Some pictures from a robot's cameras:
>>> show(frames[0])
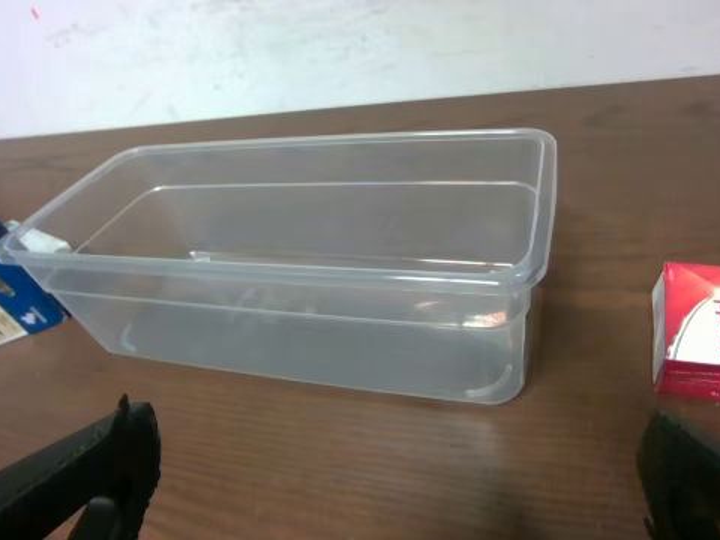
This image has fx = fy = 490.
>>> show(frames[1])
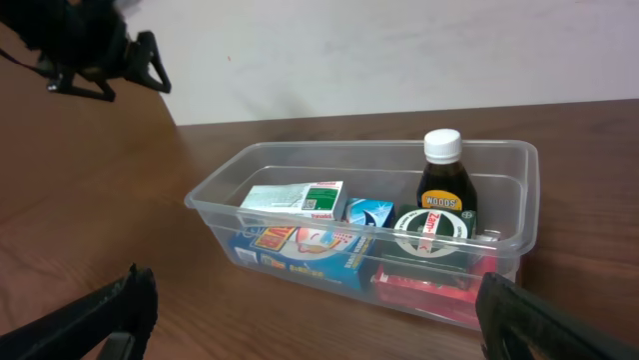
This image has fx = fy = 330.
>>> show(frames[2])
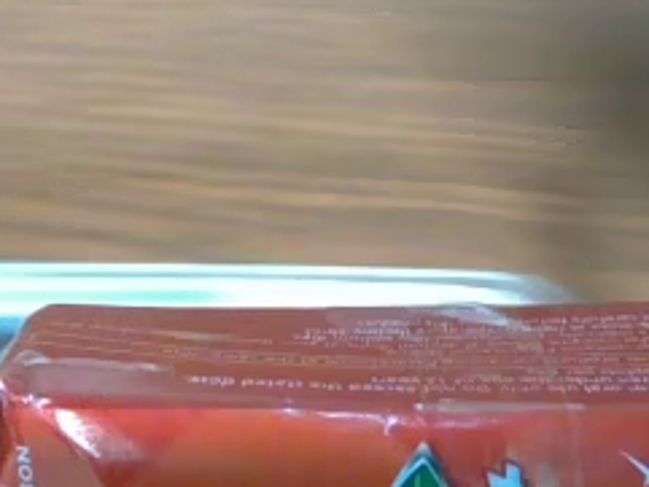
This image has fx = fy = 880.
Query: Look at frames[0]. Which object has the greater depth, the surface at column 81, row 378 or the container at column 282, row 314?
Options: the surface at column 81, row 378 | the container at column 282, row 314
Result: the surface at column 81, row 378
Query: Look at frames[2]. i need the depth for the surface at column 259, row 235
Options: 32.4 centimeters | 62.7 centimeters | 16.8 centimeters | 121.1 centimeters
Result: 32.4 centimeters
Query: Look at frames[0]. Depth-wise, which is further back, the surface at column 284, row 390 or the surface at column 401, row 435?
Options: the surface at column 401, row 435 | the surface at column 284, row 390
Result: the surface at column 284, row 390
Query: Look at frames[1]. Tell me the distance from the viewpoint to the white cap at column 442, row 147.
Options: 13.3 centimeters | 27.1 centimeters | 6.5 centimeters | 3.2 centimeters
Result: 27.1 centimeters
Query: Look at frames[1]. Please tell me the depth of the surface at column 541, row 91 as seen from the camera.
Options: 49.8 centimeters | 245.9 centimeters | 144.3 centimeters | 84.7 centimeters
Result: 49.8 centimeters
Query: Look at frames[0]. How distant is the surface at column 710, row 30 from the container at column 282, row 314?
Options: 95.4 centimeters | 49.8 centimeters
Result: 49.8 centimeters
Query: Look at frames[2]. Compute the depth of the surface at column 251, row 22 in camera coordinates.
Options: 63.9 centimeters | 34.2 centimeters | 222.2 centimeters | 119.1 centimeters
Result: 34.2 centimeters
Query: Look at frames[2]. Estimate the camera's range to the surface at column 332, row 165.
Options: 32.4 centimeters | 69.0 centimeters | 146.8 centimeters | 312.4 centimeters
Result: 32.4 centimeters
